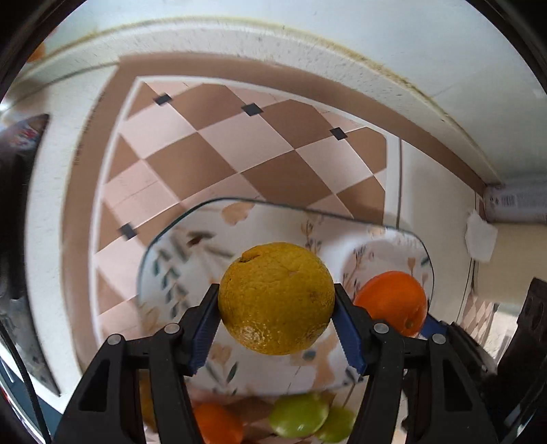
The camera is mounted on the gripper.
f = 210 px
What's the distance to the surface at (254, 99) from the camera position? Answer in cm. ~15.7 cm.
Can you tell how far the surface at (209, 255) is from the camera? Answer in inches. ~5.7 in.
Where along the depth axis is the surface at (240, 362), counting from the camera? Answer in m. ~0.152 m.
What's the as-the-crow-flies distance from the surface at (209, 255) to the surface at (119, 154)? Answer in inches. ~4.7 in.
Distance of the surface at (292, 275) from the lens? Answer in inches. ~3.4 in.
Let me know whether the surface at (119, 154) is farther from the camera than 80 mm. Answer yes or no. Yes.
